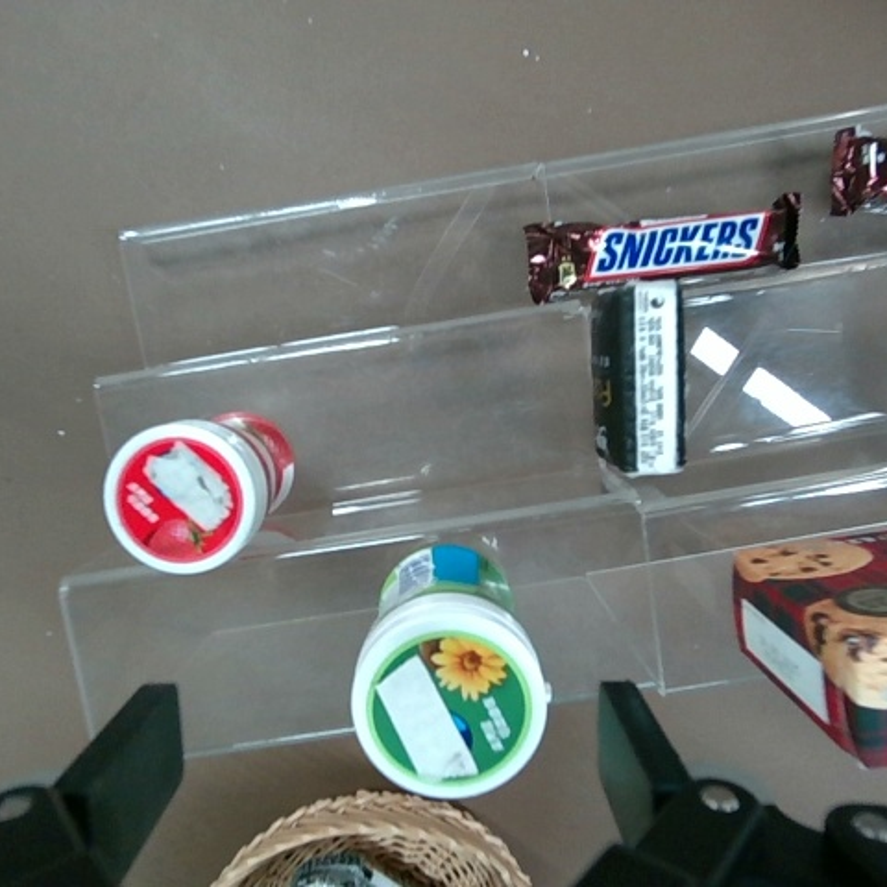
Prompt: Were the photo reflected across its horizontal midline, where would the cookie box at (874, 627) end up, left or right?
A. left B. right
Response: B. right

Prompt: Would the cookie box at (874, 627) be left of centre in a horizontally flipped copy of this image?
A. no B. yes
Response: B. yes

